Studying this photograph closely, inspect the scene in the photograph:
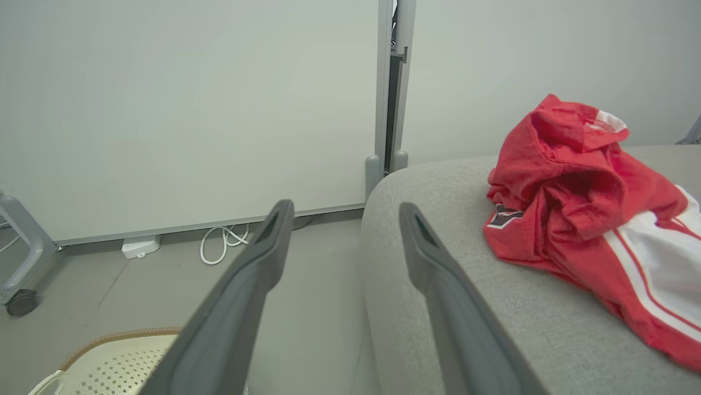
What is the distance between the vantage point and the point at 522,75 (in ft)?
2.15

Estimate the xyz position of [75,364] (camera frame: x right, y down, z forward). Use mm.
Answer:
(-432, 269, 395)

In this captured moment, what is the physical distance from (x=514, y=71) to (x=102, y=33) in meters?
0.89

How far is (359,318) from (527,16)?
0.77 meters

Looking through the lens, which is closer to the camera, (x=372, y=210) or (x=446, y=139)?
(x=372, y=210)

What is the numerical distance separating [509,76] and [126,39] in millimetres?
841

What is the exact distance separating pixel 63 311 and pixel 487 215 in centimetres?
97.2

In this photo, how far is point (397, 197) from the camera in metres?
0.41

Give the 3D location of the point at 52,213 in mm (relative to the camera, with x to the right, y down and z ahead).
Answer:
(-787, 50, 674)

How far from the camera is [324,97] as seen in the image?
61.6 centimetres

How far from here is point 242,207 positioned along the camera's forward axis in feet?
2.47

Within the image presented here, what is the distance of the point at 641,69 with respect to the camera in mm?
682

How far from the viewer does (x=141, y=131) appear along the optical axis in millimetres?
594

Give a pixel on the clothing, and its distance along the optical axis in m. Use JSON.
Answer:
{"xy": [575, 219], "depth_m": 0.208}

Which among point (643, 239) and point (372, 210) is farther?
point (372, 210)

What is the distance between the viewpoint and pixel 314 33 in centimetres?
54.0

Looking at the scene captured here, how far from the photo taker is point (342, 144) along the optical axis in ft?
2.27

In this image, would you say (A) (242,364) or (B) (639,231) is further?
(B) (639,231)
